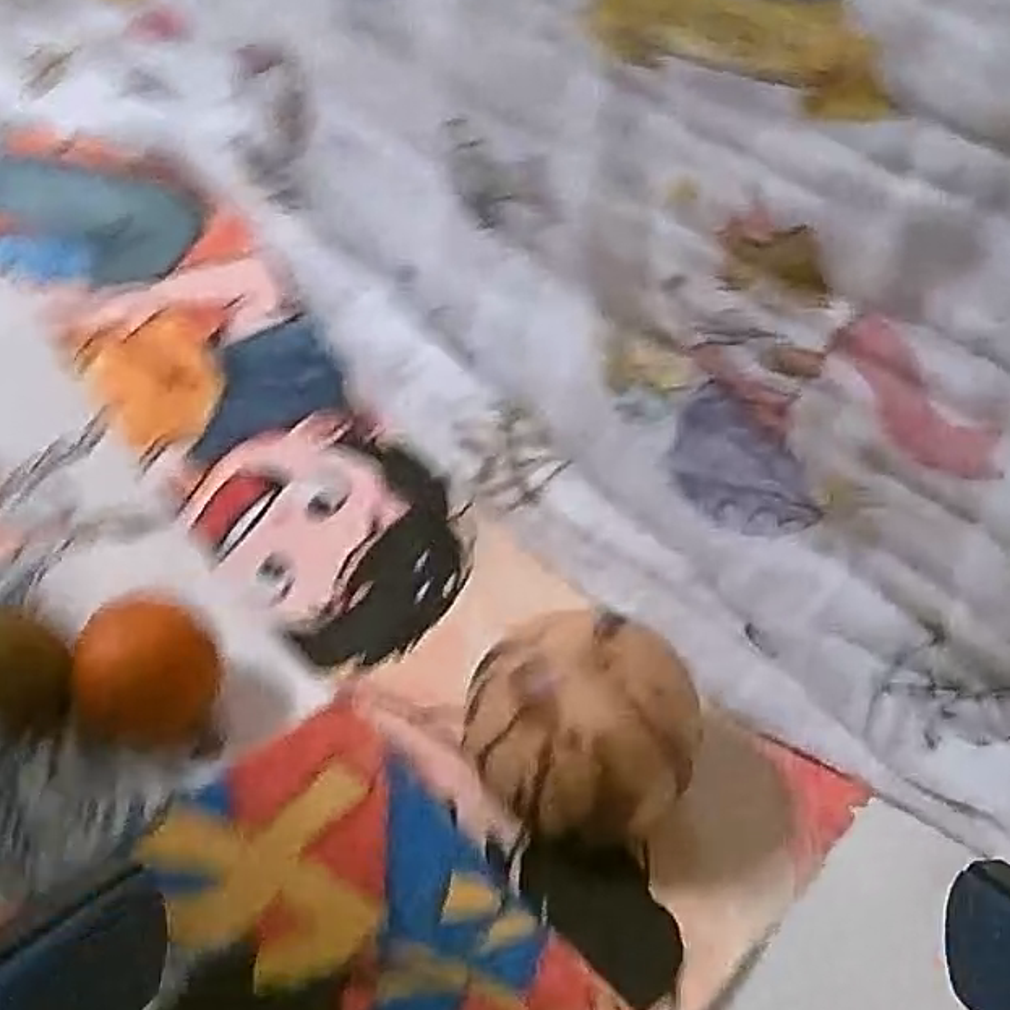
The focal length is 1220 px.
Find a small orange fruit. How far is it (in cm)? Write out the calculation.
Pixel: (149, 667)
Opposite edges: (148, 595), (148, 746)
Size in pixels = 746 − 595 = 151 px
True size ≈ 3.3 cm
Depth = focal length × true size / size in pixels = 1220 × 3.3 / 151 = 26.7 cm
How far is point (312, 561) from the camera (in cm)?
30.8
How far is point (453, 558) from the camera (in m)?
0.314
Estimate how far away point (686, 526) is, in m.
0.286
